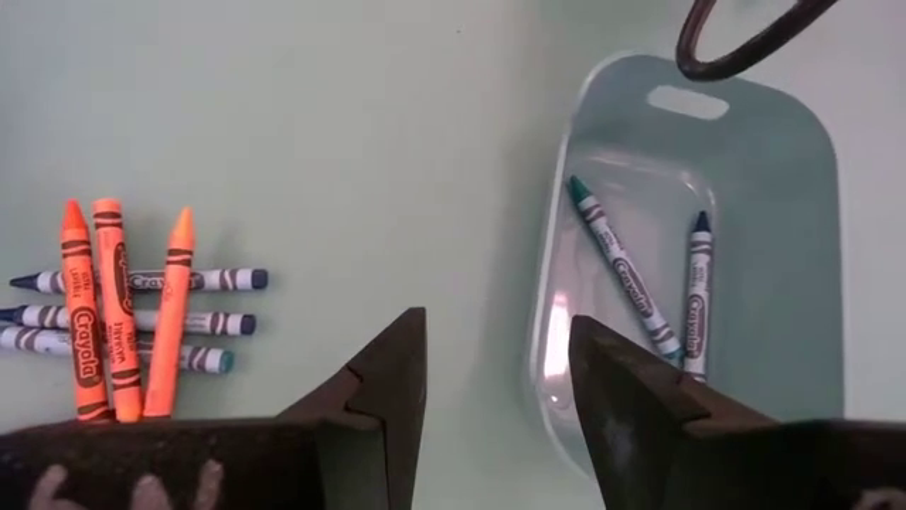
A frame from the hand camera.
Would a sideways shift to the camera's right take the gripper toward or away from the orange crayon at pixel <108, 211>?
Away from.

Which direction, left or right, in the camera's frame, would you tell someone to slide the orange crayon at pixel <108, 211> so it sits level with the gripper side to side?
Right.

